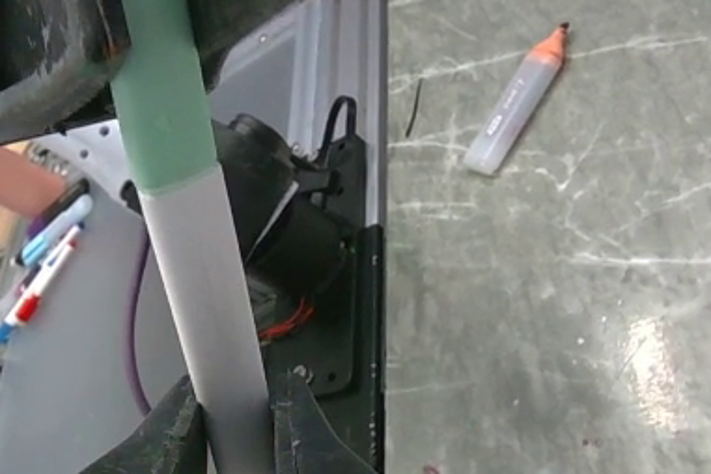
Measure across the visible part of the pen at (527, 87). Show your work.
Physical span ≈ 10.6 cm
Opposite edges: (476, 170), (567, 22)
Span in pixels = √((567 - 476)² + (170 - 22)²) = 174 px
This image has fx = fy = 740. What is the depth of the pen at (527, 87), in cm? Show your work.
Distance from the camera = focal length × physical span / span in pixels = 740 × 10.6 / 174 = 45.1 cm
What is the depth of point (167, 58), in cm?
8.9
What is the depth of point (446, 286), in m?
0.435
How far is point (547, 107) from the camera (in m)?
0.436
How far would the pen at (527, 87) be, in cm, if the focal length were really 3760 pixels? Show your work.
Distance from the camera = focal length × physical span / span in pixels = 3760 × 10.6 / 174 = 229.1 cm
